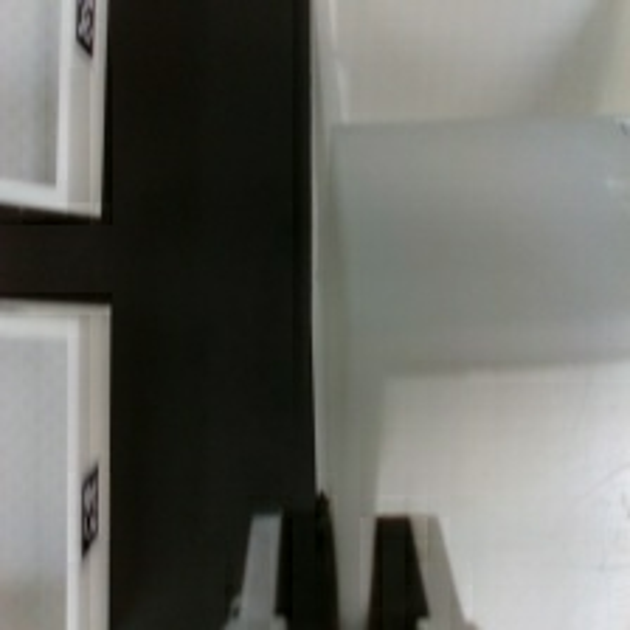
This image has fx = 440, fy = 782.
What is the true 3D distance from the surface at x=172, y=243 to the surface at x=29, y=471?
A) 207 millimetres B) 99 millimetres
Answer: B
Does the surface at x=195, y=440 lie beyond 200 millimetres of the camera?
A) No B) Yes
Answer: B
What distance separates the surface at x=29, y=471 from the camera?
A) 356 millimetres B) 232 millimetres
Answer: B
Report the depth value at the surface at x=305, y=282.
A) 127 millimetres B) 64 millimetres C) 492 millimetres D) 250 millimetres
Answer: D
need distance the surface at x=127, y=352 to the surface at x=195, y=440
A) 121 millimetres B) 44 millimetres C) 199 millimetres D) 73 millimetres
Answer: B
